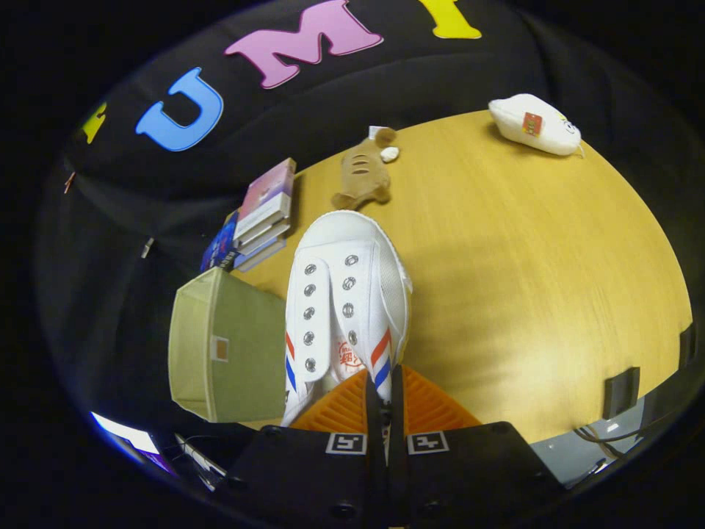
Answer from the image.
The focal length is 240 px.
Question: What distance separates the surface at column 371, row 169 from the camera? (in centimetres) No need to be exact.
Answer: 45 centimetres.

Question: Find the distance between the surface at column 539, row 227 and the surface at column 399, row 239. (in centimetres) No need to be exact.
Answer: 24 centimetres

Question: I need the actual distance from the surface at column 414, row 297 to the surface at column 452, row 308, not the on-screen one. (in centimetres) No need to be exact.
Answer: About 6 centimetres.

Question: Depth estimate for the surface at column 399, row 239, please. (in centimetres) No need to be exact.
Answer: The camera is 41 centimetres from the surface at column 399, row 239.

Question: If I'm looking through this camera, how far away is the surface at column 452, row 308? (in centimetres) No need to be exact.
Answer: Approximately 30 centimetres.

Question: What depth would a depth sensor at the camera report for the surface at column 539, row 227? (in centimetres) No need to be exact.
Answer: Somewhere near 28 centimetres.

